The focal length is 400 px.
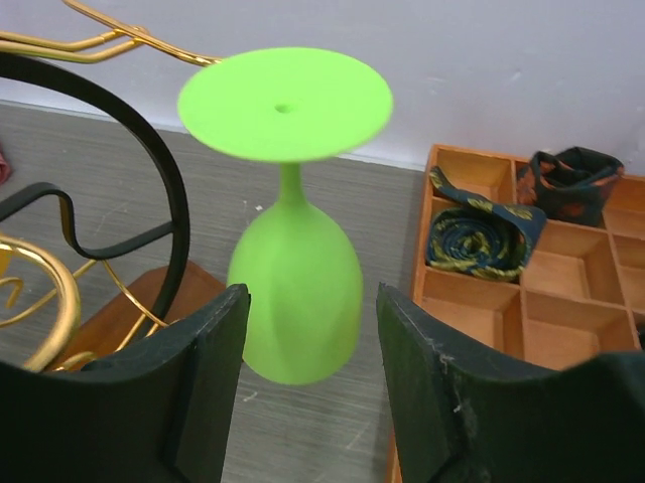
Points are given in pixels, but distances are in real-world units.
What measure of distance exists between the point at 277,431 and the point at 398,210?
0.26 metres

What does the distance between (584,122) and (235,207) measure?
389 millimetres

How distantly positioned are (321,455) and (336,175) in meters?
0.31

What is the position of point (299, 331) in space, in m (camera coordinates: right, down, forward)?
(-0.009, 0.044, 0.202)

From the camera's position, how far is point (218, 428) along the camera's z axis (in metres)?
0.11

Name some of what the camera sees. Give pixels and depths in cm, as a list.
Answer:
- green bowl [295,291]: 18.9 cm

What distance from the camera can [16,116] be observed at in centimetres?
56.1

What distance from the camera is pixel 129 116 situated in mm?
205

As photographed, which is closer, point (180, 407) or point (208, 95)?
point (180, 407)

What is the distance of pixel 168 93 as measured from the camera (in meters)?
0.52

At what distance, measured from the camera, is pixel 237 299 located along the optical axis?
13.1cm

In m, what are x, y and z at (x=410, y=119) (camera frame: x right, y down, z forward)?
(0.111, -0.150, 0.466)

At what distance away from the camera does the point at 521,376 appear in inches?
2.50

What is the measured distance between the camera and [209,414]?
9.9 cm

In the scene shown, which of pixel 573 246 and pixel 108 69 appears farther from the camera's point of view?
pixel 108 69

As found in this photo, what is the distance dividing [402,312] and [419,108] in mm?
394

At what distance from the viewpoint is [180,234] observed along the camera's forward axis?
0.953 feet

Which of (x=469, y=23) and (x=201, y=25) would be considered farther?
(x=201, y=25)
